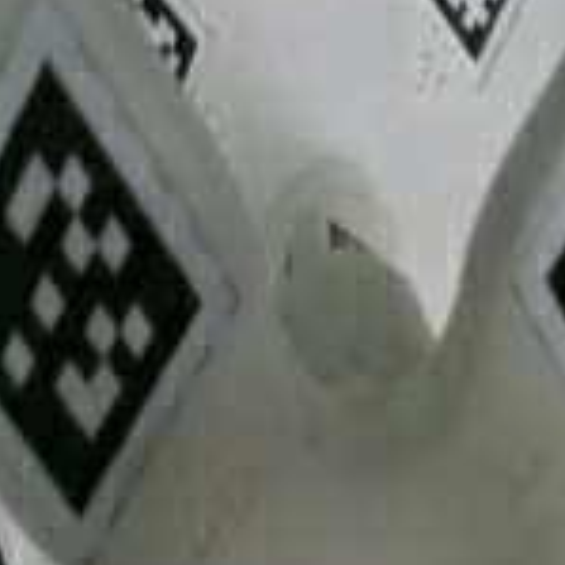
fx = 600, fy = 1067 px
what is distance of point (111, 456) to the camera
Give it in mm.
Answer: Estimated at 65 mm.
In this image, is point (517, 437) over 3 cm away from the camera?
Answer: Yes.
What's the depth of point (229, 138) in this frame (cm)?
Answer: Looks like 16.9 cm.
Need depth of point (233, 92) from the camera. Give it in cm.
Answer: Around 16.7 cm.
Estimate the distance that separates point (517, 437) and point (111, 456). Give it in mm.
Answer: 43 mm
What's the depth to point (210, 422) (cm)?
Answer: About 6.4 cm.
